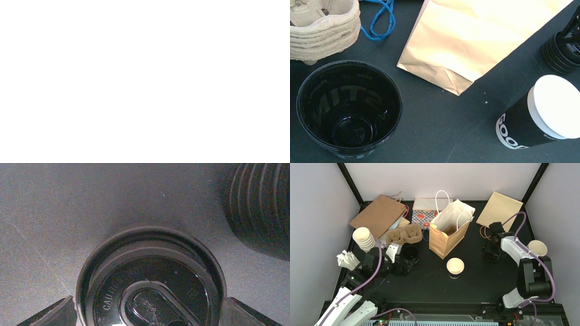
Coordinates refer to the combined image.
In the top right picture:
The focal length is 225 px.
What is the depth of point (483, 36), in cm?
25.6
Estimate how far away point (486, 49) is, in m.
0.270
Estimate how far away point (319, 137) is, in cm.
22.5
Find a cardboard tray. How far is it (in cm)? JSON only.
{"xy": [300, 22], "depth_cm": 27.7}
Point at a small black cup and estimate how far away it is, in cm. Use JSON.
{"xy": [348, 110], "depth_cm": 27.6}
